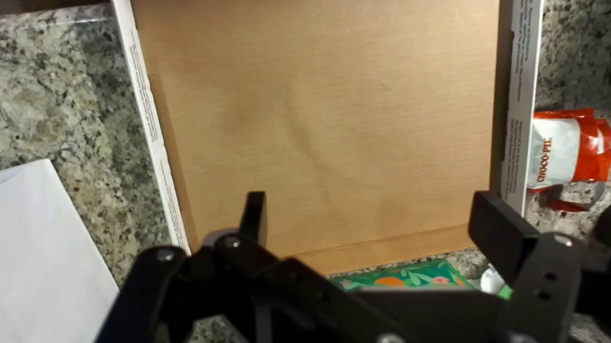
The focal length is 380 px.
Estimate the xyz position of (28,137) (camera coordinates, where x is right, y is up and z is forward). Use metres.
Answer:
(-0.281, 0.035, 0.380)

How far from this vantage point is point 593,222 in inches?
21.00

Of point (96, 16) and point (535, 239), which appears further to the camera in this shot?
point (96, 16)

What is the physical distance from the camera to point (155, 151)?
15.00 inches

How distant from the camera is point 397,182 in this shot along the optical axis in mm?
457

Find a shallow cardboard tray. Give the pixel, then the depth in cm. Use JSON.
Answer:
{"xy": [329, 112], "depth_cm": 41.5}

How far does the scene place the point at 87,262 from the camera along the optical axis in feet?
1.31

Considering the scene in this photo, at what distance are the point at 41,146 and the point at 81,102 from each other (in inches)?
2.47

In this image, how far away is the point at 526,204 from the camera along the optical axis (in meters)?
0.50

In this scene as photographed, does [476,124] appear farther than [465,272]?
No

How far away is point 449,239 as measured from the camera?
1.571 ft

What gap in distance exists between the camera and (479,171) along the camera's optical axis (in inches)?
18.53

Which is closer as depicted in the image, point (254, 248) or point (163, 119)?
point (254, 248)

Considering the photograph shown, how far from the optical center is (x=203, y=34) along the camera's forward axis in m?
0.37

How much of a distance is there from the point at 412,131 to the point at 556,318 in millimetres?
377

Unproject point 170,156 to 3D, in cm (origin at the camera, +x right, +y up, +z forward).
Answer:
(-14.5, 1.6, 40.4)

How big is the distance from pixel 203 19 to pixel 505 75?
0.34 metres

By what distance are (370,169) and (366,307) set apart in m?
0.37
